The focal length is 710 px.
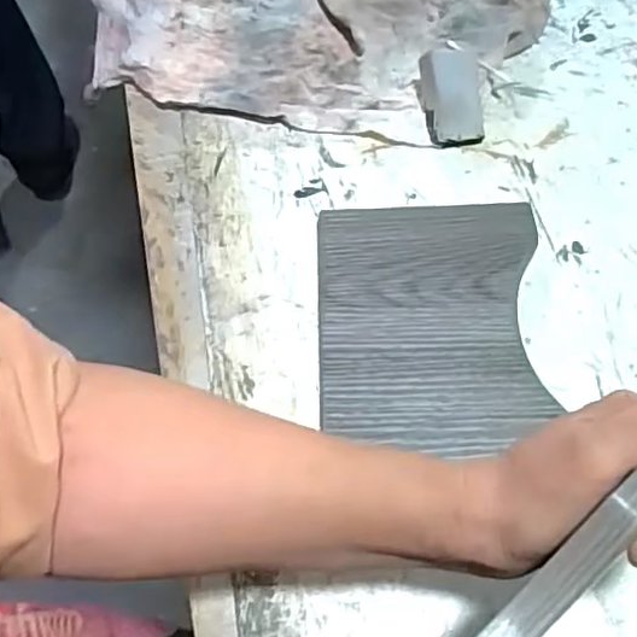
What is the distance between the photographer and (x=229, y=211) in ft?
1.647

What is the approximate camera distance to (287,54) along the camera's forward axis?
1.874 feet

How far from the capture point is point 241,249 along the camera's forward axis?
1.587 ft

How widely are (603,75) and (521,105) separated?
8.0cm

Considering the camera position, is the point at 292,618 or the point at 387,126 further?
the point at 387,126

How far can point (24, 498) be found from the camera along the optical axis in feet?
0.884

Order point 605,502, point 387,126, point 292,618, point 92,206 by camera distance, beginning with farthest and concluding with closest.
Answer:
point 92,206 → point 387,126 → point 292,618 → point 605,502

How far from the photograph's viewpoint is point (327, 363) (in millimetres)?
428

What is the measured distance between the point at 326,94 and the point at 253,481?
1.144 ft

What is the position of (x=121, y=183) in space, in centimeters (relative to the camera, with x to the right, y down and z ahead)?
(-50.0, -34.6, 183.9)

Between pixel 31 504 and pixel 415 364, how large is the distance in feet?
0.727

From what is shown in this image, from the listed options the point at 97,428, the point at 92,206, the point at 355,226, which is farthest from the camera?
the point at 92,206

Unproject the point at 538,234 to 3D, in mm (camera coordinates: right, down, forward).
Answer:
(152, -57, 471)

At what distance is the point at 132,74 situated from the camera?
56.9cm

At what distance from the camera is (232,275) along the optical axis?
0.476 metres

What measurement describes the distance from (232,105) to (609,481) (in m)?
0.403

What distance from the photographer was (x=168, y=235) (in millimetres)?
500

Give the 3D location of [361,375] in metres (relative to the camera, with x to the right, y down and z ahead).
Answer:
(0.026, 0.033, 0.421)

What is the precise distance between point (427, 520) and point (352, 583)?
0.118 m

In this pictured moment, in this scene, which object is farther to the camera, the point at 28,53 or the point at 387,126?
the point at 28,53

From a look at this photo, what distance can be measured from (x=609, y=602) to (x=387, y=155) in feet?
1.069

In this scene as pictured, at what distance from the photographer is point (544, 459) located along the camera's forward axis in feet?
0.865
